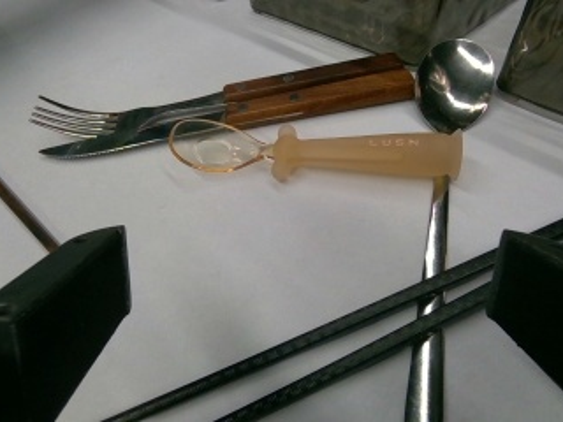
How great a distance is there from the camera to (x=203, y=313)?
0.455 ft

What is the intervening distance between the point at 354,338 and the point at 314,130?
105 mm

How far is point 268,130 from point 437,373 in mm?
132

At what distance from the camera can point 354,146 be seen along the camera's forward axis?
163 mm

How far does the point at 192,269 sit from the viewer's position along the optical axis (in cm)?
15.1

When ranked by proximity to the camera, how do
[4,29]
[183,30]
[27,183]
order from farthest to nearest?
[4,29] → [183,30] → [27,183]

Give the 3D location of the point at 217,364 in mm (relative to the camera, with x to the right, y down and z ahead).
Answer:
(-21, 51, 127)

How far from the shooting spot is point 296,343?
0.415ft

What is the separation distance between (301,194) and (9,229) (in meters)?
0.141

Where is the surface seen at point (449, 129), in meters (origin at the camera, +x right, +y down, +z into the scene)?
(0.078, -0.038, 0.179)

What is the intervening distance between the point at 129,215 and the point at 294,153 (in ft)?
0.264

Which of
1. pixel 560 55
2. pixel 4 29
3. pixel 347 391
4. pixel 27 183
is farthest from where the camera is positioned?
pixel 4 29

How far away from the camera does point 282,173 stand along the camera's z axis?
17.2cm

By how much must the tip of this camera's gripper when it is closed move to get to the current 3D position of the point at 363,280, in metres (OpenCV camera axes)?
(0.024, 0.019, 0.027)

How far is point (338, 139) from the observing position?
16.8 centimetres

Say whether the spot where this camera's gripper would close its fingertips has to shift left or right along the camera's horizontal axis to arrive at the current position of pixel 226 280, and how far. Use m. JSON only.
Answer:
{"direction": "left", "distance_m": 0.026}

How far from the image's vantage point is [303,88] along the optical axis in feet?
0.660

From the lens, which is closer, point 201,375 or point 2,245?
point 201,375

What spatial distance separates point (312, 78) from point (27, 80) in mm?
213

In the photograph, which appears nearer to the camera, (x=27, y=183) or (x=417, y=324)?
(x=417, y=324)

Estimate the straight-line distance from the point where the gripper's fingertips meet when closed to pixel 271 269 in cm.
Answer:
3.9

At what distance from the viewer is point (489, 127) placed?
181 millimetres

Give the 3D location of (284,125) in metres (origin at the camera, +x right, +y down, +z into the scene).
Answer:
(0.001, -0.041, 0.183)

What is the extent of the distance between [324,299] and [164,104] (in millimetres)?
155

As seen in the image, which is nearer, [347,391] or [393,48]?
[347,391]

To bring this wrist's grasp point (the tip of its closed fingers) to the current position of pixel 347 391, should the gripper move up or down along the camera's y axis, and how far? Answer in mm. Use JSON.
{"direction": "down", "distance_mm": 49}

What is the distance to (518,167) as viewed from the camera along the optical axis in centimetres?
16.4
